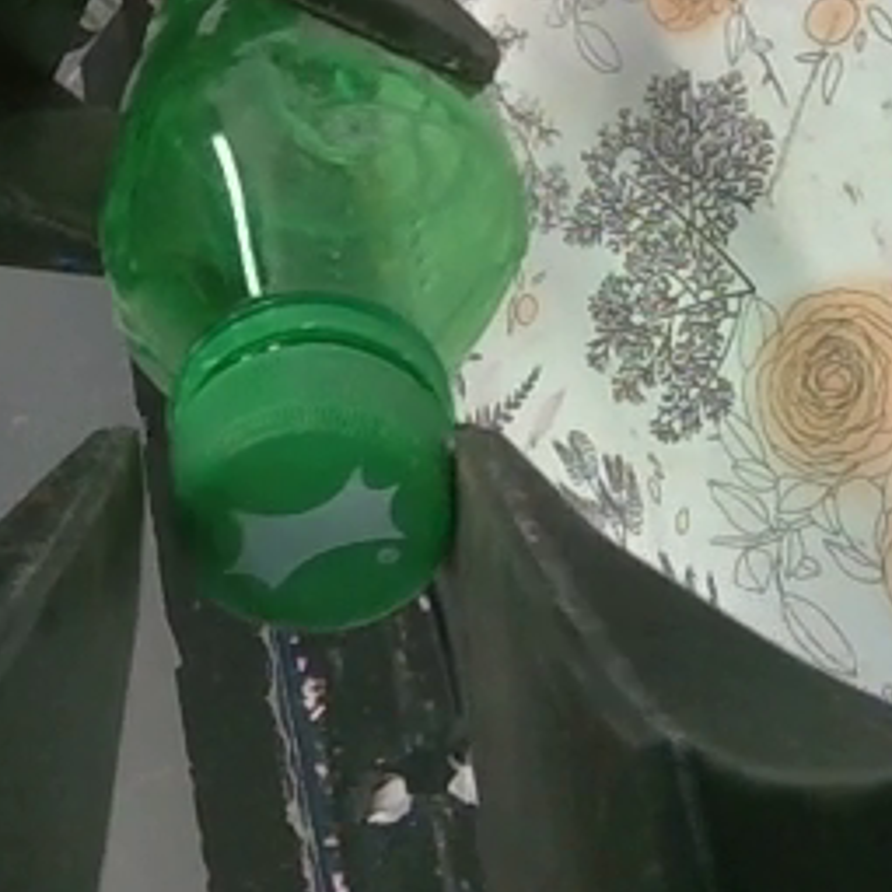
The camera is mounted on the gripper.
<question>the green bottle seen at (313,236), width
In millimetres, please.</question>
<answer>51</answer>
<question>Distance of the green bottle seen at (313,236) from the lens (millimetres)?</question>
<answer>164</answer>
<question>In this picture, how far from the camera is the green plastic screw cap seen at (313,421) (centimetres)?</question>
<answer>13.6</answer>
